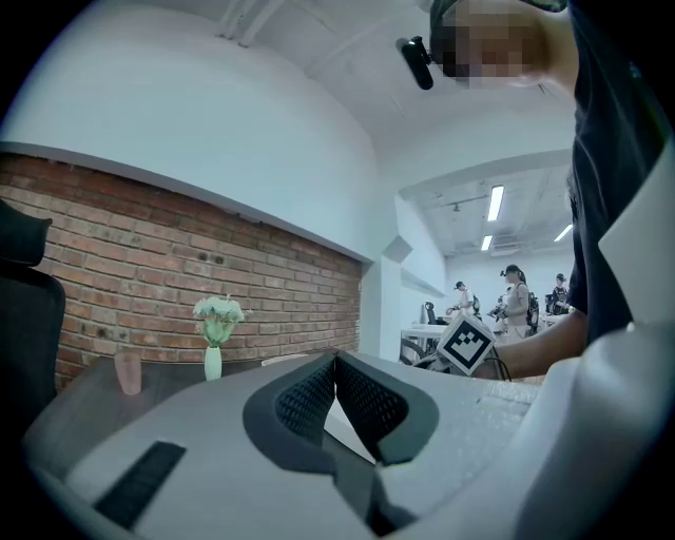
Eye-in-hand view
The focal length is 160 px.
1. What's the depth to pixel [214, 324]? Report lengths in inches. No need to be exact.
~17in.
2. Give the 3D distance separating pixel [429, 275] and pixel [455, 278]. Report lengths in inches. No need to be exact.
~95in.
3. Hey, which is nearer the camera, pixel [429, 275] or pixel [455, 278]?
Pixel [429, 275].
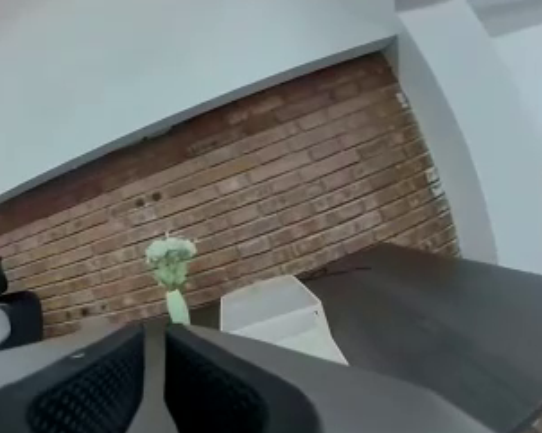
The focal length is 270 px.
4. What's the depth to the box located at [279, 315]? Report lengths in inches. No need to be exact.
~22in.
5. Give the 3D distance separating pixel [99, 243] and the box located at [279, 315]. Report lengths in inches. No need to be exact.
~31in.
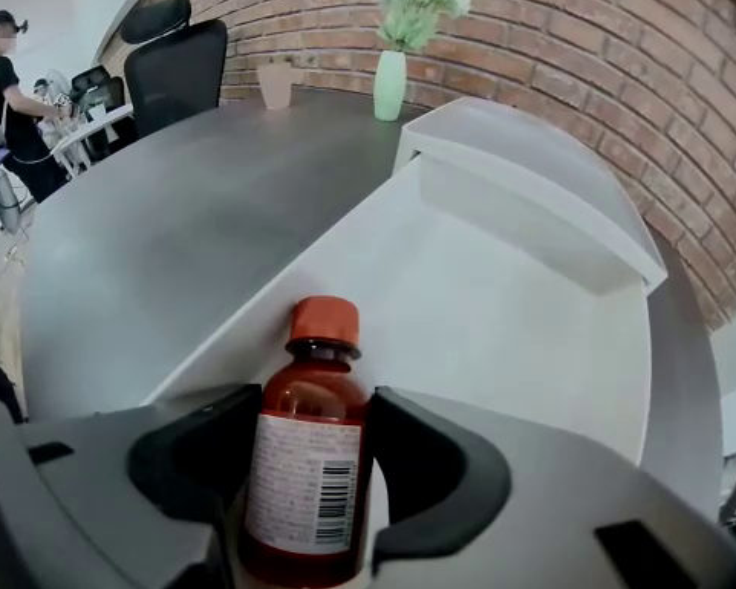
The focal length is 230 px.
6. What's the depth to pixel [156, 363]? Report lengths in inches. No need to be exact.
~4in.
7. Give the 3D distance separating the small amber bottle located at [308, 464] and pixel [267, 247]. Report lengths in inches. No need to be exact.
~6in.
